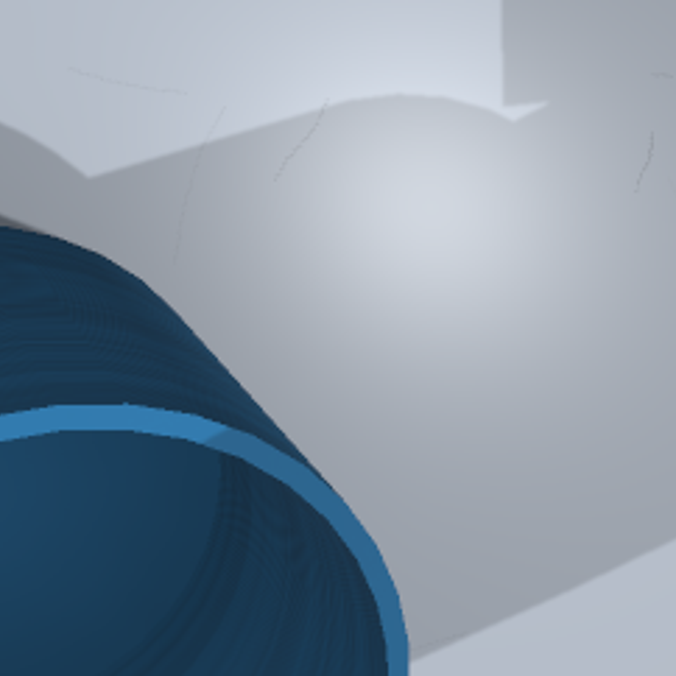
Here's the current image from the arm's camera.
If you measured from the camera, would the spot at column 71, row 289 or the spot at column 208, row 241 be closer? spot at column 71, row 289
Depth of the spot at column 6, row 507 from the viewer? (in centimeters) 23.8
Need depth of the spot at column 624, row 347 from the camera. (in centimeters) 27.9
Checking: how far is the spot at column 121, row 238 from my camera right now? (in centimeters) 23.5
